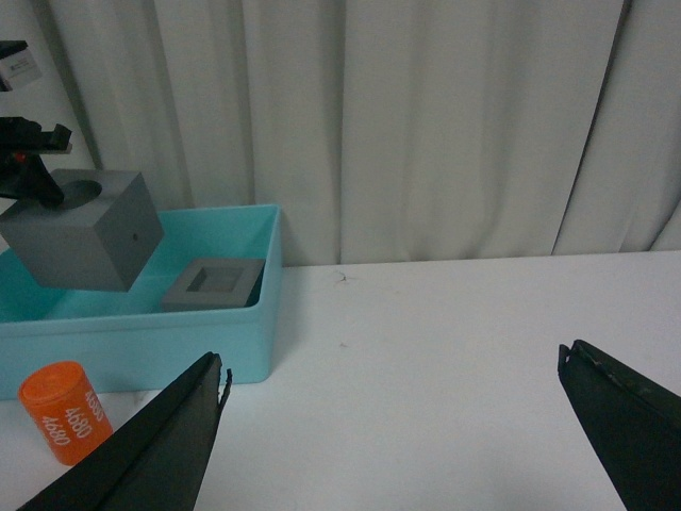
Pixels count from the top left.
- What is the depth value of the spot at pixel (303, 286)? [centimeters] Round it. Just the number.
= 58
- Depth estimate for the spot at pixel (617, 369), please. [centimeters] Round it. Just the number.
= 8
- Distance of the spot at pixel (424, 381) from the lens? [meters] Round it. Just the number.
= 0.44
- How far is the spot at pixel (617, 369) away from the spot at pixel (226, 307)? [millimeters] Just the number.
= 372
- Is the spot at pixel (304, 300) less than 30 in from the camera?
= yes
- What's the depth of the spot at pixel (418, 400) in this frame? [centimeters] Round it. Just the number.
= 41
